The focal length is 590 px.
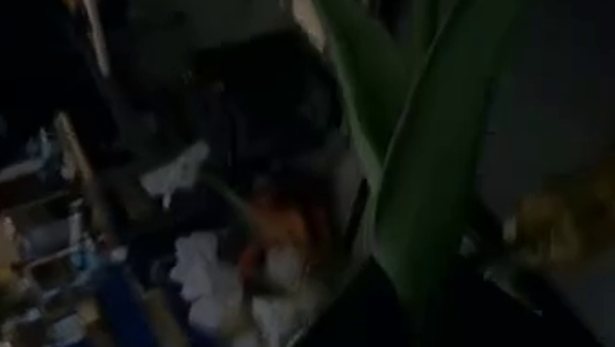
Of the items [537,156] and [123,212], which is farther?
[123,212]

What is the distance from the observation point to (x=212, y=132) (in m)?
2.631

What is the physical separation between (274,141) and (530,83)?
2.132 meters

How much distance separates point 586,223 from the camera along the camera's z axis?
0.368 meters

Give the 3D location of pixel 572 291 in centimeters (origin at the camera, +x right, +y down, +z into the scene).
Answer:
(23.1, 10.3, 49.3)

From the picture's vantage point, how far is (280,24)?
9.360 ft

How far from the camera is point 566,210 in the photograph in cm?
36.9

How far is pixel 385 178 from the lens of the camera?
102mm

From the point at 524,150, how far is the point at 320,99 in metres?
2.109

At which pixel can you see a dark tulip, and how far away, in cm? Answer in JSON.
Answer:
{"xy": [426, 115], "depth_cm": 9.9}

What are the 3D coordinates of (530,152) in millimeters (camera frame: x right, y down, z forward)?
(189, -18, 484)

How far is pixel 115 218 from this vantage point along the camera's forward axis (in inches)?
147.96

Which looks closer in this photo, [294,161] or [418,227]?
[418,227]

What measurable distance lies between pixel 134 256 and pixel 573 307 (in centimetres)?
371.9

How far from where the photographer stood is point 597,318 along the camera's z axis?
1.559ft

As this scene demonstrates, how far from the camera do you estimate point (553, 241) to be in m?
0.371

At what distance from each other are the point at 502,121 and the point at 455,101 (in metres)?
0.431

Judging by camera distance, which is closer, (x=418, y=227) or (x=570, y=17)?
(x=418, y=227)
